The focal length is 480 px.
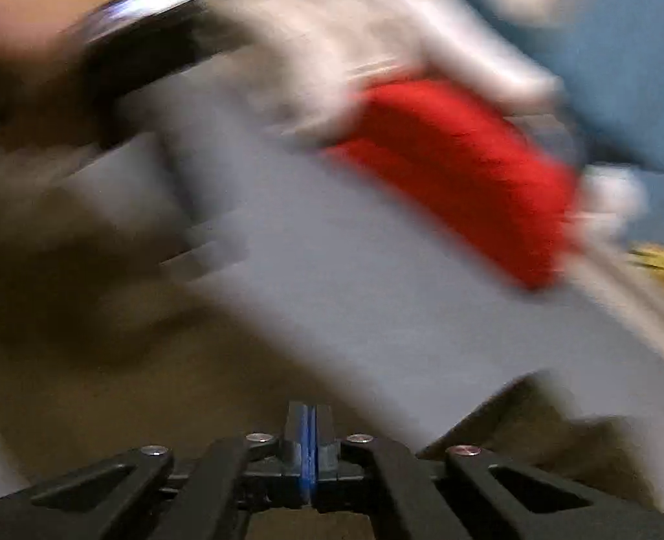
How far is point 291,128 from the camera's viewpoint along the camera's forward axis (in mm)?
1115

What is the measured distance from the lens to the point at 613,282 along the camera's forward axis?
1367 millimetres

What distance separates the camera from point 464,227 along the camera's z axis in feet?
3.37

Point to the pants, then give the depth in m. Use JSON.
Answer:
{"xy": [56, 281], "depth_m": 0.311}

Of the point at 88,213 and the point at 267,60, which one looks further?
the point at 267,60

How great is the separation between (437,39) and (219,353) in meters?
1.00

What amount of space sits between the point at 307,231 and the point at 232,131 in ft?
1.15

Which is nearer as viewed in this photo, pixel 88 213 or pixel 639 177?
pixel 88 213

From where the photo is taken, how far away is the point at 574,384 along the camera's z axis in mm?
678

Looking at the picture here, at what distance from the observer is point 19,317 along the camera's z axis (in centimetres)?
26.8

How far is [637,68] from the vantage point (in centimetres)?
166.5

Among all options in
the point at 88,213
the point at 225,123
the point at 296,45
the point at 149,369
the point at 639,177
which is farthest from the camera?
the point at 639,177

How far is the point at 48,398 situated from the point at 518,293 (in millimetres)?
860

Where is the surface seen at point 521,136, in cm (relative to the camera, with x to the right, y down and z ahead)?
(43.4, -31.2, 102.4)

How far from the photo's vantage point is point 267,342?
38.6 cm

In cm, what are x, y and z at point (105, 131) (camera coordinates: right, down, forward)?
(-11.6, -7.3, 22.4)

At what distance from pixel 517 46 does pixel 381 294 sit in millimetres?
869

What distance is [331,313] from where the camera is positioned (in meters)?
0.51
